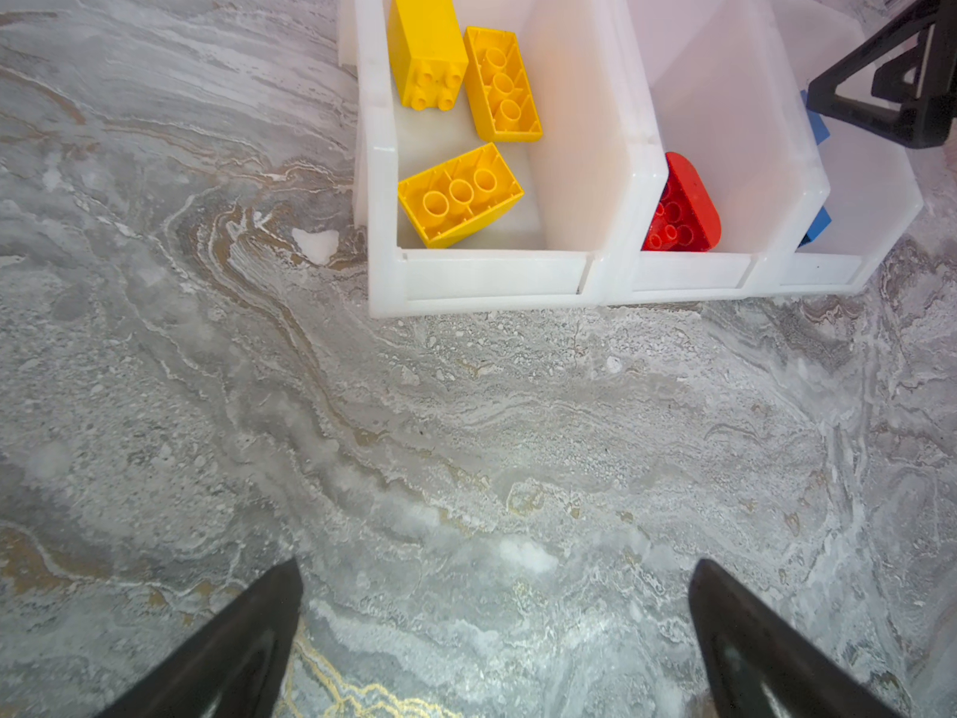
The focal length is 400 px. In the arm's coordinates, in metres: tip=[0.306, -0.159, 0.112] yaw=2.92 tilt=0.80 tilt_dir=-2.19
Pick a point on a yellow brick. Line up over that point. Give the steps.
Yellow brick: at (425, 43)
Going straight down, the gripper lands at: (409, 526)
Gap right in the image ~ -0.009 m (as if seen from straight overhead; perspective puts the point's pixel right of the landing spot)
Gap up in the image ~ 0.220 m
Image right, in the arm's axes = (cos(yaw), sin(yaw)) = (cos(2.92), sin(2.92)) = (-0.976, 0.220)
Image up, in the arm's axes = (-sin(yaw), cos(yaw)) = (-0.220, -0.976)
Move = gap right * image right + gap up * image up = -0.009 * (-0.976, 0.220) + 0.220 * (-0.220, -0.976) = (-0.040, -0.217) m
Goal = tip + move = (0.306, -0.159) + (-0.040, -0.217) = (0.266, -0.376) m
Distance to move = sqrt((-0.040)**2 + (-0.217)**2) = 0.221 m
Lined up already (within 0.02 m)? 0.221 >= 0.02, so no
